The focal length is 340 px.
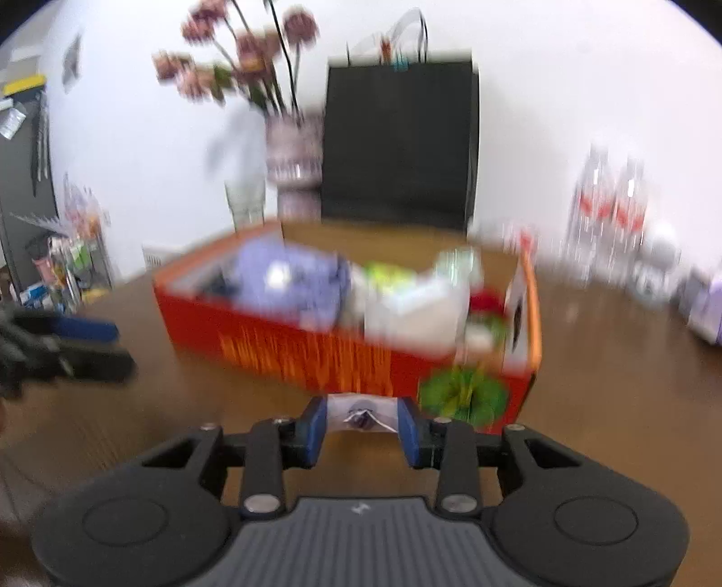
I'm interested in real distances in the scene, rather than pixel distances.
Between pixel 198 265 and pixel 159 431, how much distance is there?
189mm

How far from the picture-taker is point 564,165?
45.6cm

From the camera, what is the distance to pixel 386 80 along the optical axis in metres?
0.429

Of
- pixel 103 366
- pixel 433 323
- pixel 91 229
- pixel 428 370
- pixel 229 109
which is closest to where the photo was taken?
pixel 103 366

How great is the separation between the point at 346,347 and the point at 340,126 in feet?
1.465

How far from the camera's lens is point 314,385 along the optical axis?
0.252m

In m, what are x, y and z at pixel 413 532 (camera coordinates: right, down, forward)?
(0.008, 0.035, 0.048)

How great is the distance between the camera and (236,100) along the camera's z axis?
2.189 feet

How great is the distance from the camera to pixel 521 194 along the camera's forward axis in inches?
20.53

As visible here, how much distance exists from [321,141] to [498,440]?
2.023 ft

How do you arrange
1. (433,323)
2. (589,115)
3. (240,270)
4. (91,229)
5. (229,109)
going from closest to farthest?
(433,323) → (240,270) → (589,115) → (229,109) → (91,229)

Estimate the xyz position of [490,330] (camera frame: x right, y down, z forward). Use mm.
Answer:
(124, 5, 310)

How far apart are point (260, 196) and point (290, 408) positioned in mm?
526

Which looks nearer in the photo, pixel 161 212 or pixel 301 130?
pixel 301 130

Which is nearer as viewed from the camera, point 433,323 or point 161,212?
point 433,323

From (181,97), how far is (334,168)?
26.57 inches

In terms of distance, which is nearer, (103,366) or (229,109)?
(103,366)

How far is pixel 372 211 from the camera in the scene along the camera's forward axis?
0.541 m

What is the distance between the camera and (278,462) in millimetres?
72

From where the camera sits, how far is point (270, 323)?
233mm

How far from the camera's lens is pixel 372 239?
403mm

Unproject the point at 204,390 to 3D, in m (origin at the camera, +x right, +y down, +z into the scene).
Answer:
(-0.136, 0.056, 0.261)

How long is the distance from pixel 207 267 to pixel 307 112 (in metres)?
0.371
